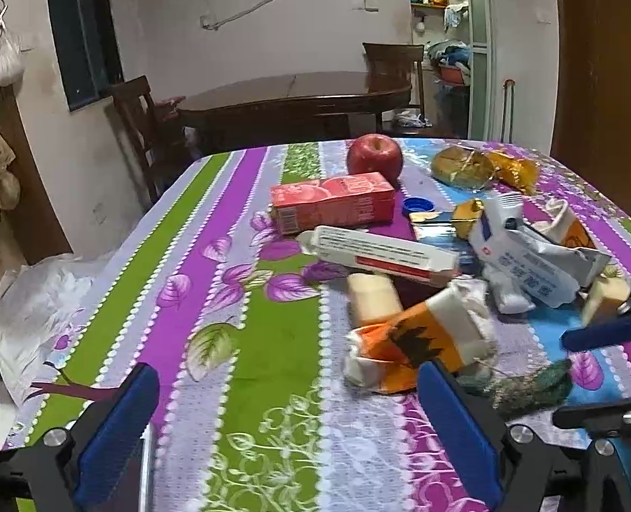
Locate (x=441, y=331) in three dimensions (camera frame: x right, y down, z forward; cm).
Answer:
(7.4, 4.3, 18.3)

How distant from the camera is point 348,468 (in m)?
0.158

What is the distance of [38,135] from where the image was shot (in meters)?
1.012

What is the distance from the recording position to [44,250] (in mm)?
1206

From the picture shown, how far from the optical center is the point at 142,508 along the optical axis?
0.414 ft

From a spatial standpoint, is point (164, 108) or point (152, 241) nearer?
point (152, 241)

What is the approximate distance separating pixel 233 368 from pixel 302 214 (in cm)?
18.8

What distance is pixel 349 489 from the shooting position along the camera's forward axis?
5.80 inches

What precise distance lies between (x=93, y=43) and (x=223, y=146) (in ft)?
4.297

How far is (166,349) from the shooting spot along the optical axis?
23.8 cm

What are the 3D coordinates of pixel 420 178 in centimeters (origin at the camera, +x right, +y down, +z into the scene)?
(15.8, -11.8, 48.3)

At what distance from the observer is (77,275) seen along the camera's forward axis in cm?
111.4

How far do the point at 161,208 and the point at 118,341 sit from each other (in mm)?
270

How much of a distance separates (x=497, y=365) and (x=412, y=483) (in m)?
0.105

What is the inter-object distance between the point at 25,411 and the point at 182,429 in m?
0.155

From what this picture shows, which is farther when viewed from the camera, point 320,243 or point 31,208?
point 31,208

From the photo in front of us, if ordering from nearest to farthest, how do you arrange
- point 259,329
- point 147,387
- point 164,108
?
1. point 147,387
2. point 259,329
3. point 164,108

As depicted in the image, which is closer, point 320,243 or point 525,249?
point 525,249

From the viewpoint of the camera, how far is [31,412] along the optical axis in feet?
0.579

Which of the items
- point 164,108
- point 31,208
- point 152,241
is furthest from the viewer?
point 164,108

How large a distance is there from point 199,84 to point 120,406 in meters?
2.504

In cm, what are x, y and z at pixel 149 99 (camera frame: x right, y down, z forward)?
(-102.2, -101.0, 177.4)

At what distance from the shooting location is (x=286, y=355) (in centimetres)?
23.1
